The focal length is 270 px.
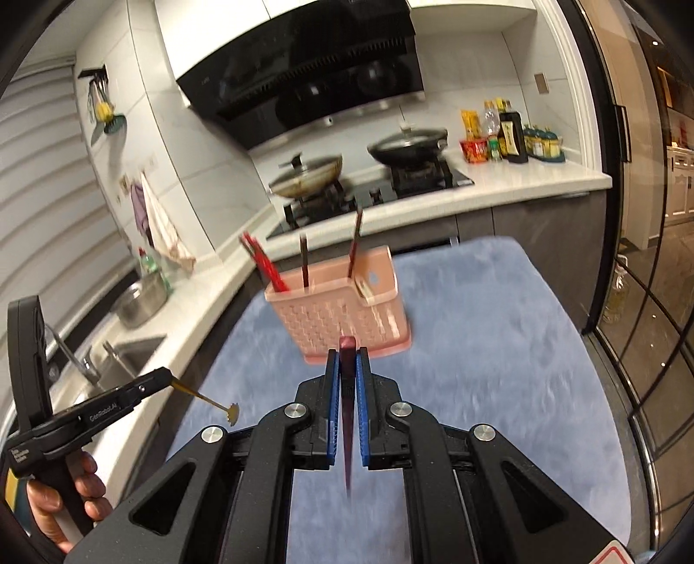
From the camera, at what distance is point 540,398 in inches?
9.84

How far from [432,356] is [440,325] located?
65 mm

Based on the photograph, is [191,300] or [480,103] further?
[480,103]

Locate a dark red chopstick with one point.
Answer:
[347, 417]

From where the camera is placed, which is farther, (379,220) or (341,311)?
(379,220)

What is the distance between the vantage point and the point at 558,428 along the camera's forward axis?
0.685 ft

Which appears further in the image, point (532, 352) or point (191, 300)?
point (191, 300)

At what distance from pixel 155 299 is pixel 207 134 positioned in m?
0.71

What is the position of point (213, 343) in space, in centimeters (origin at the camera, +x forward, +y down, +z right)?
(64.3, 13.9, -36.1)

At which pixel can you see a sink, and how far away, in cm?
[126, 360], 66.8 cm

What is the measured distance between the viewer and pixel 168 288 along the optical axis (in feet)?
3.22

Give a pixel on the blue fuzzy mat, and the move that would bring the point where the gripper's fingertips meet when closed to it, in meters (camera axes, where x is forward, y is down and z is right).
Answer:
(499,339), offset (0.220, 0.034, 0.222)

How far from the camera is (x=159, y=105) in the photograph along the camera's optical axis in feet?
2.02

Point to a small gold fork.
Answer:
(208, 400)

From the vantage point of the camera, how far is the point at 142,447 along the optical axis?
1.128 ft

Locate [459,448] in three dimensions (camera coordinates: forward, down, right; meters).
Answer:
(0.063, 0.046, 0.032)

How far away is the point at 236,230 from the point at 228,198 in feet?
0.49

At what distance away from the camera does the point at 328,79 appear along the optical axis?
847 mm

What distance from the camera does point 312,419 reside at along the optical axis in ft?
0.25

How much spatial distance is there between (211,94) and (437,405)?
1.21 meters

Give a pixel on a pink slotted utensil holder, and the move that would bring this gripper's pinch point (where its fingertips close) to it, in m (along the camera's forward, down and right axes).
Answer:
[343,313], offset (0.242, -0.007, -0.008)

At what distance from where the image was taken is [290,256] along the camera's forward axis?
2.859 feet

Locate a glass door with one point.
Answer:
(651, 304)
